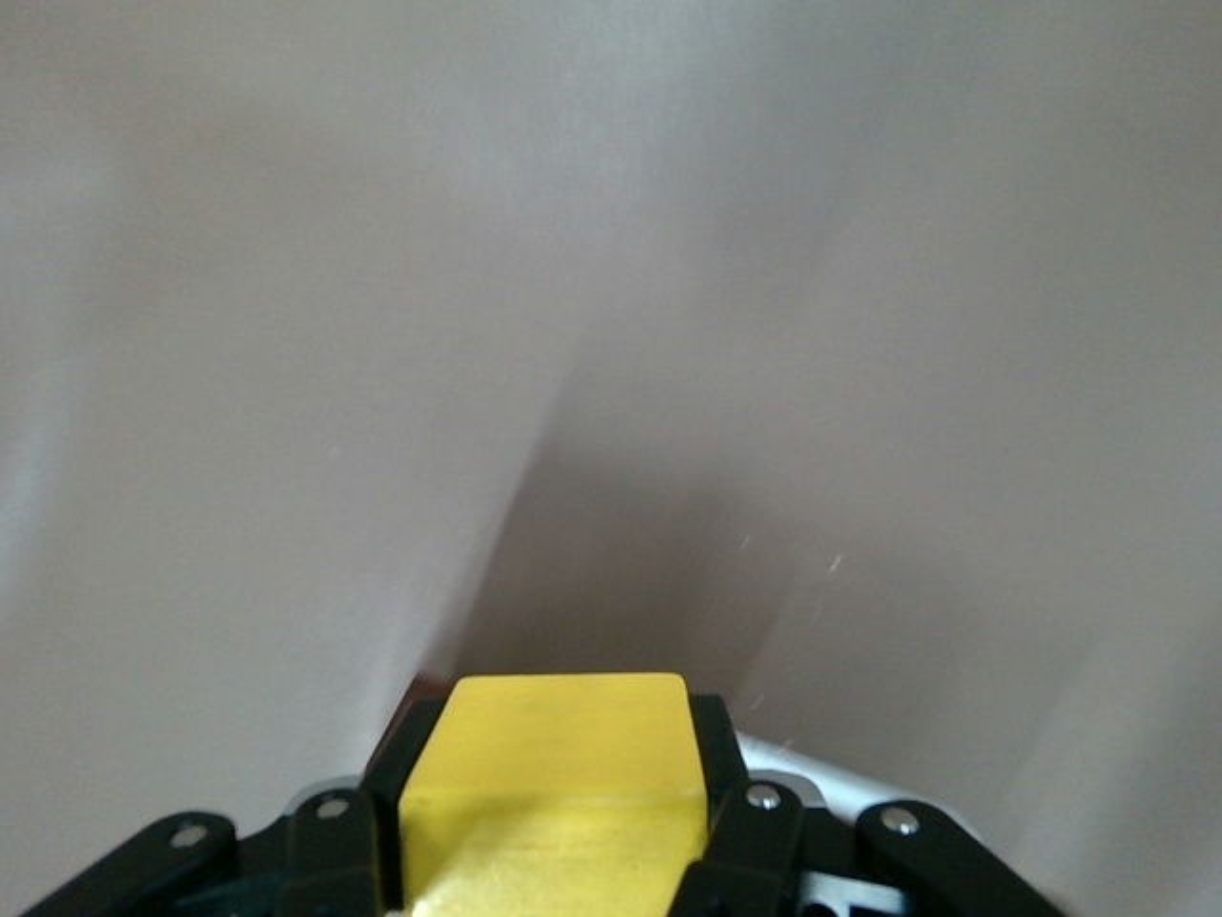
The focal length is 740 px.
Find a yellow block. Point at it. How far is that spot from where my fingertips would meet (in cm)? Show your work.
Where the fingertips would meet: at (567, 730), depth ≈ 16.4 cm
Yellow block: at (554, 797), depth ≈ 10.9 cm
Ahead = object depth − fingertip depth = 10.9 − 16.4 = -5.5 cm
Right of the fingertips ≈ 0.2 cm
Down from the fingertips ≈ -1.0 cm
Total distance = √(ahead² + right² + down²) = √((-5.5)² + 0.2² + (-1.0)²) = 5.6 cm
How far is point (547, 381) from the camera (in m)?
0.404
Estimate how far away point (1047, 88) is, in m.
0.378
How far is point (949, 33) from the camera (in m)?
0.372
